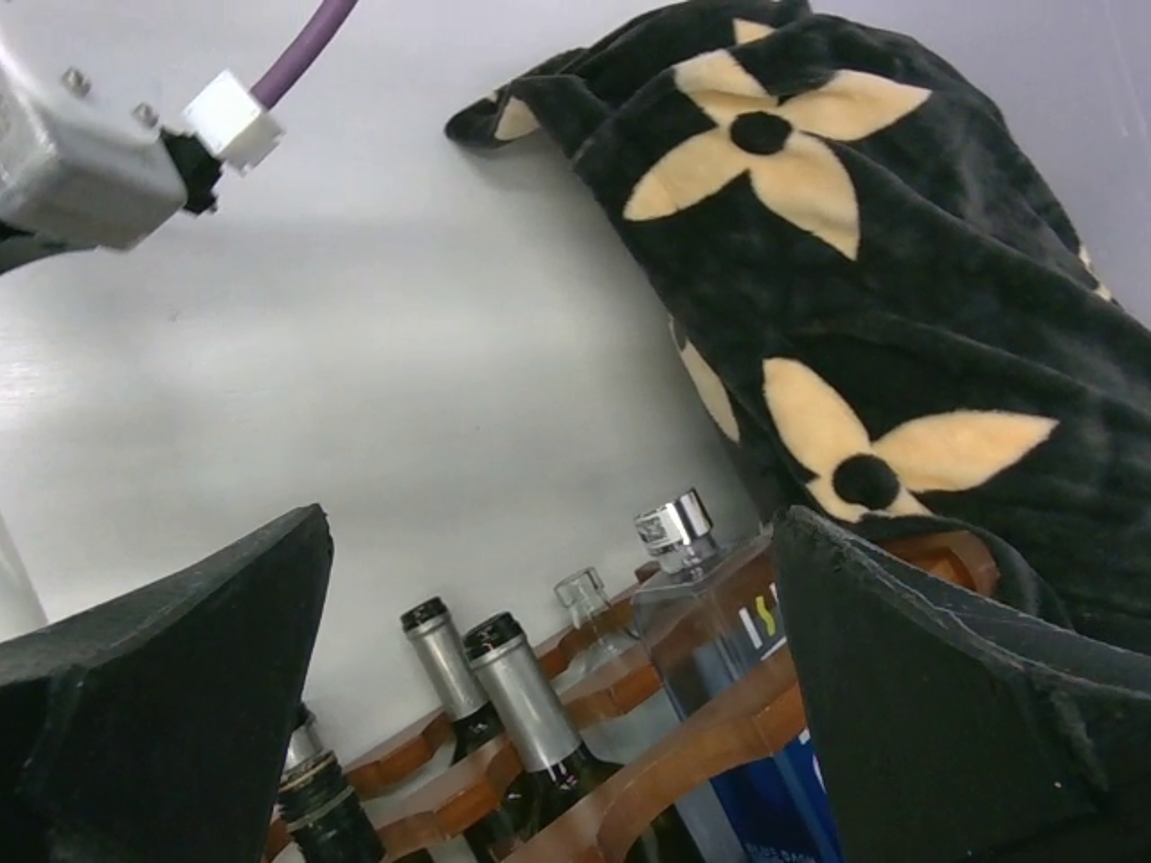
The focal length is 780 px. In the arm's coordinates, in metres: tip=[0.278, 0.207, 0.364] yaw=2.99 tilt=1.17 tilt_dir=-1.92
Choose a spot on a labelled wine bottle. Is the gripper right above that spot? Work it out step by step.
Labelled wine bottle: pixel (563, 774)
Spot straight below the gripper: (303, 588)
Offset right in the image ≈ 0.097 m
Offset up in the image ≈ -0.086 m
Image right, in the arm's axes = (cos(yaw), sin(yaw)) = (cos(2.99), sin(2.99)) = (-0.989, 0.151)
Image up, in the arm's axes = (-sin(yaw), cos(yaw)) = (-0.151, -0.989)
Move = offset right × image right + offset up × image up = 0.097 × (-0.989, 0.151) + (-0.086) × (-0.151, -0.989) = (-0.083, 0.100) m
Goal = tip + move = (0.278, 0.207) + (-0.083, 0.100) = (0.195, 0.307) m
Length of the move = √((-0.083)² + 0.100²) = 0.130 m
Lined up (within 0.02 m)? 0.130 ≥ 0.02, so no
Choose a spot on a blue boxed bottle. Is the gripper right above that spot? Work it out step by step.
Blue boxed bottle: pixel (711, 592)
Spot straight below the gripper: (303, 588)
Offset right in the image ≈ 0.154 m
Offset up in the image ≈ -0.007 m
Image right, in the arm's axes = (cos(yaw), sin(yaw)) = (cos(2.99), sin(2.99)) = (-0.989, 0.151)
Image up, in the arm's axes = (-sin(yaw), cos(yaw)) = (-0.151, -0.989)
Move = offset right × image right + offset up × image up = 0.154 × (-0.989, 0.151) + (-0.007) × (-0.151, -0.989) = (-0.151, 0.030) m
Goal = tip + move = (0.278, 0.207) + (-0.151, 0.030) = (0.127, 0.237) m
Length of the move = √((-0.151)² + 0.030²) = 0.154 m
Lined up (within 0.02 m)? 0.154 ≥ 0.02, so no
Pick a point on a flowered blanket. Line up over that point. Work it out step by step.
Flowered blanket: pixel (939, 387)
Spot straight below the gripper: (303, 588)
Offset right in the image ≈ 0.257 m
Offset up in the image ≈ 0.090 m
Image right, in the arm's axes = (cos(yaw), sin(yaw)) = (cos(2.99), sin(2.99)) = (-0.989, 0.151)
Image up, in the arm's axes = (-sin(yaw), cos(yaw)) = (-0.151, -0.989)
Move = offset right × image right + offset up × image up = 0.257 × (-0.989, 0.151) + 0.090 × (-0.151, -0.989) = (-0.268, -0.050) m
Goal = tip + move = (0.278, 0.207) + (-0.268, -0.050) = (0.010, 0.157) m
Length of the move = √((-0.268)² + (-0.050)²) = 0.273 m
Lined up before the move (within 0.02 m)? 0.273 ≥ 0.02, so no
